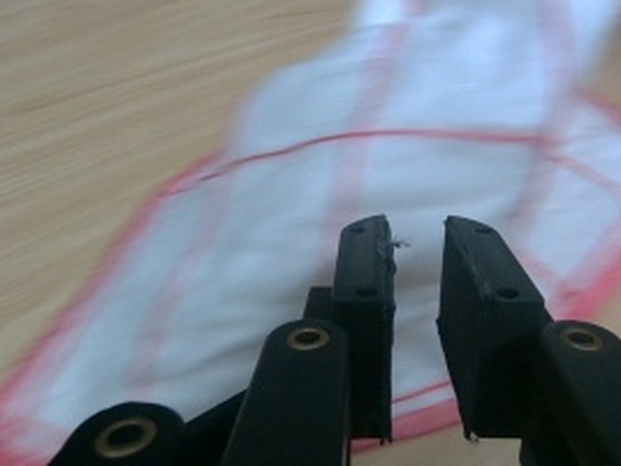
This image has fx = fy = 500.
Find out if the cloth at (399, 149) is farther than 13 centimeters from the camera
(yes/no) Yes.
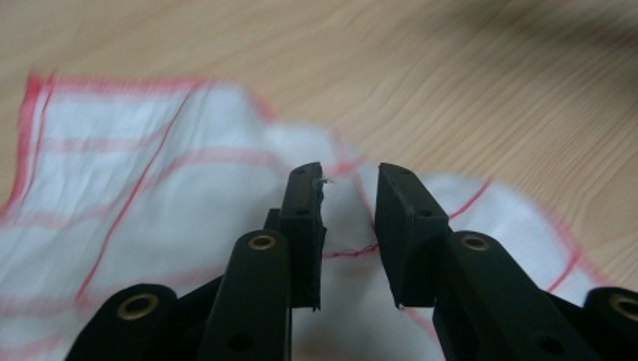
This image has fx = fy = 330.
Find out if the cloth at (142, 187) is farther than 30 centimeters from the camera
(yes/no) No.
